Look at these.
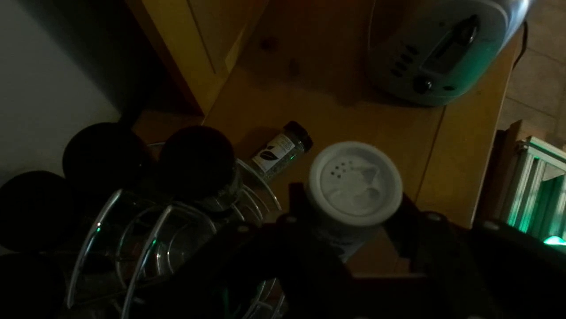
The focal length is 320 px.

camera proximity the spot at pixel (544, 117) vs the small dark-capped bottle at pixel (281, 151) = small dark-capped bottle at pixel (281, 151)
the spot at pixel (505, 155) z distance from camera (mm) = 620
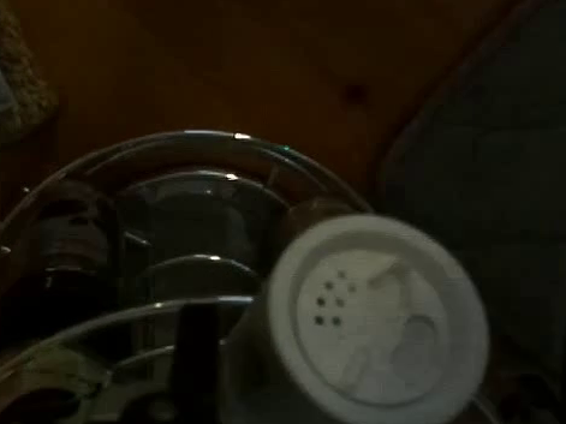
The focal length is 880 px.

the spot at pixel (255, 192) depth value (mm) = 373
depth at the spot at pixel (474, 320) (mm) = 158
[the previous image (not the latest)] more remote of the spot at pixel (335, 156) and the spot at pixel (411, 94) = spot at pixel (411, 94)
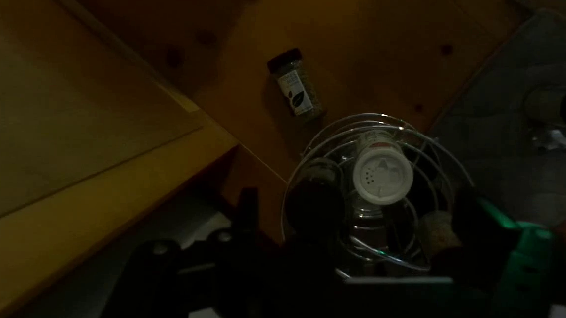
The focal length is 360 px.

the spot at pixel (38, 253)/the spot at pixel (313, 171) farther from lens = spot at pixel (313, 171)
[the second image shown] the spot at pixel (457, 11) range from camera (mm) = 362
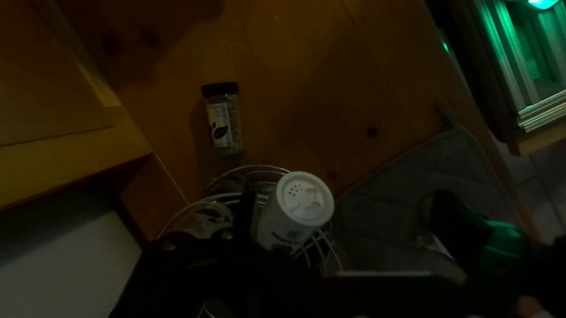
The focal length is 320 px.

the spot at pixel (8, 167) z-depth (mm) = 253
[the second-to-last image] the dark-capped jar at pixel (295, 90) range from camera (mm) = 442
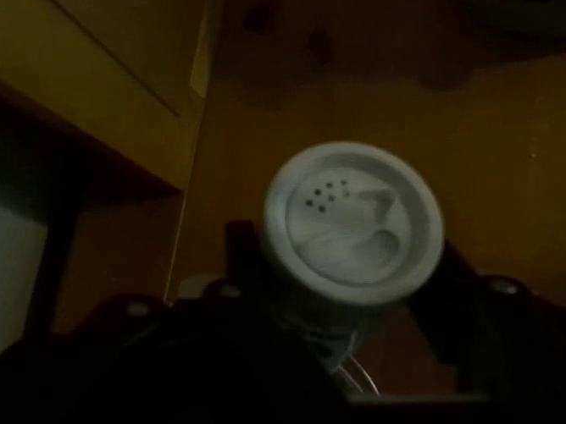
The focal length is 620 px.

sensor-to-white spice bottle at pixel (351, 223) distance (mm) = 148
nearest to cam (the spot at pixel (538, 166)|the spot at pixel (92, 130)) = spot at pixel (92, 130)
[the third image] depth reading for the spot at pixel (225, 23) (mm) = 479
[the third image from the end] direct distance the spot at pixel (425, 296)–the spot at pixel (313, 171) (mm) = 201
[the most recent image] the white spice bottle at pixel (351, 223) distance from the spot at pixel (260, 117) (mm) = 319
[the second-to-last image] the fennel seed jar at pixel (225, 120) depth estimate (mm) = 386
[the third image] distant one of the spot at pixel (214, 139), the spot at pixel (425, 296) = spot at pixel (214, 139)
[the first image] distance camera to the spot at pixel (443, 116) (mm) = 474
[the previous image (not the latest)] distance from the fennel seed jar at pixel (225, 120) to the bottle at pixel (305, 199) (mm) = 207
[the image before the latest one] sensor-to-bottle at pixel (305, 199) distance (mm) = 212
